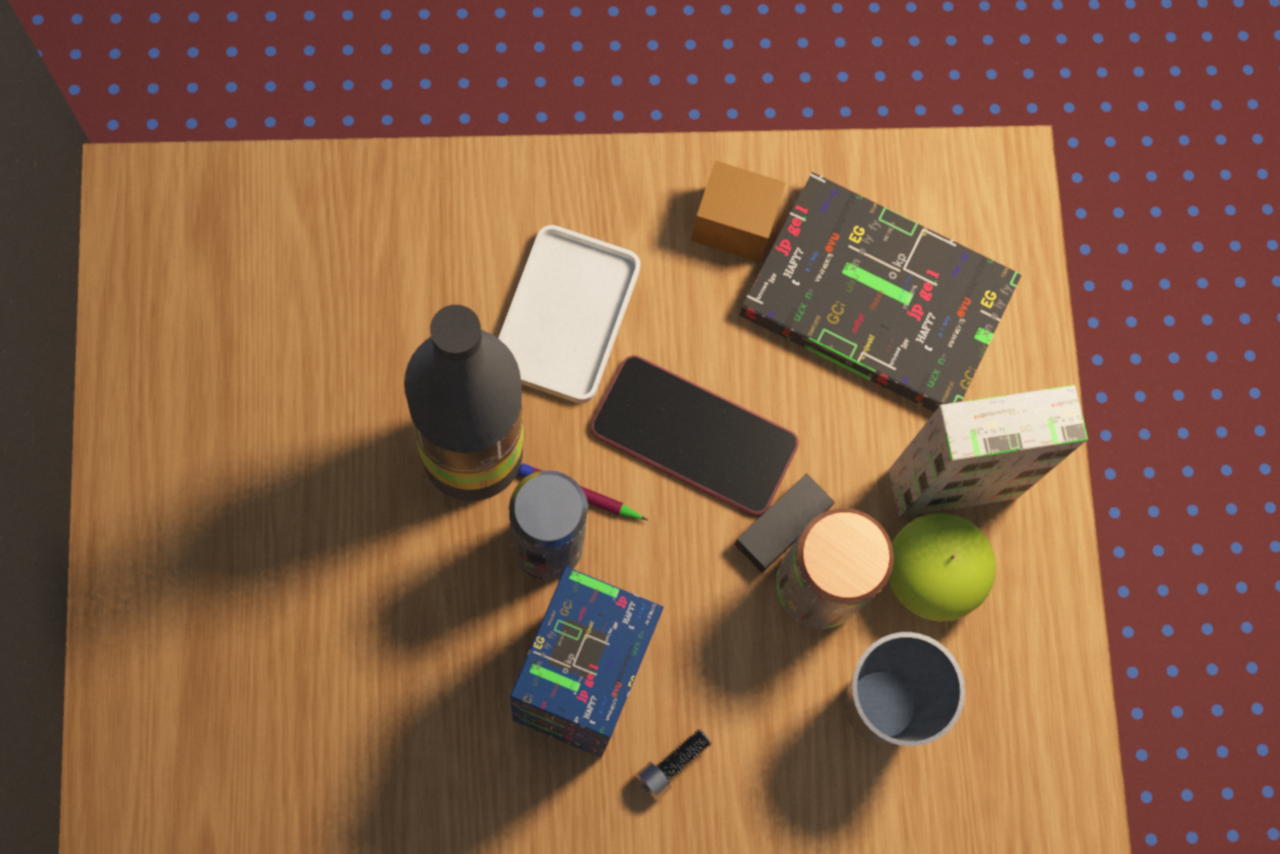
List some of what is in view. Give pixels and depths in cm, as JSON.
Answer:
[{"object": "can", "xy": [547, 524], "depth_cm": 122.2}, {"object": "bottle", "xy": [465, 406], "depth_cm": 115.4}]

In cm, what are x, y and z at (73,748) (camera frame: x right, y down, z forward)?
(-40.1, 22.8, 129.9)

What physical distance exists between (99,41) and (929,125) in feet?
3.29

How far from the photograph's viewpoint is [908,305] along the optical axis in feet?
4.57

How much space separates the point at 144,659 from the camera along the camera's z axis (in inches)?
51.87

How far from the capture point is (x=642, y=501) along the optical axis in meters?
1.37

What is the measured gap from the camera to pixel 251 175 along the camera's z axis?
141.6cm

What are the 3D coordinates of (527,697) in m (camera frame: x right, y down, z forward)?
(-0.072, 0.172, 1.168)

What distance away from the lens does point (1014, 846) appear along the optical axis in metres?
1.32

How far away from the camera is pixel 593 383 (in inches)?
54.54

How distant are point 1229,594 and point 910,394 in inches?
34.57

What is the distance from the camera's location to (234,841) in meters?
1.29

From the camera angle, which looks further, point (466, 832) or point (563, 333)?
point (563, 333)

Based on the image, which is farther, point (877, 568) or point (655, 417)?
point (655, 417)

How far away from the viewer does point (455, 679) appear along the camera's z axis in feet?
4.35

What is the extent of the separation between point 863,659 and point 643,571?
19.3 cm

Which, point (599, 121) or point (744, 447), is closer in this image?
point (744, 447)

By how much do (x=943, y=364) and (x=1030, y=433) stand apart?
186 millimetres
